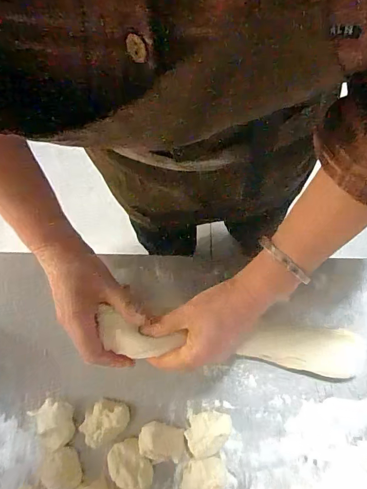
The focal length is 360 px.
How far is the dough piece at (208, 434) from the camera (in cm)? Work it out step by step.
Edge pixels: (207, 410), (207, 457)
True size ≈ 5.0 cm
Apparent size = 457 - 410 = 47 px
Depth = focal length · true size / apparent size = 360 · 5.0 / 47 = 38.3 cm
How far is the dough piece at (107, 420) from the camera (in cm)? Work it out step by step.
Edge pixels: (85, 442), (126, 403)
True size ≈ 6.2 cm
Apparent size = √((126 - 85)² + (442 - 403)²) = 57 px
Depth = focal length · true size / apparent size = 360 · 6.2 / 57 = 39.2 cm
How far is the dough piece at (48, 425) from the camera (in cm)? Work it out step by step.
Edge pixels: (45, 400), (65, 445)
True size ≈ 5.4 cm
Apparent size = √((65 - 45)² + (445 - 400)²) = 49 px
Depth = focal length · true size / apparent size = 360 · 5.4 / 49 = 39.7 cm
